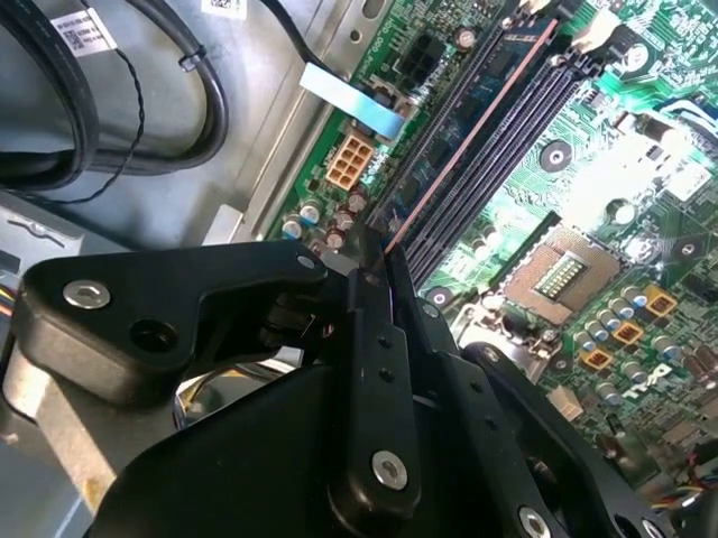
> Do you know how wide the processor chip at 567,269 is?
3.9cm.
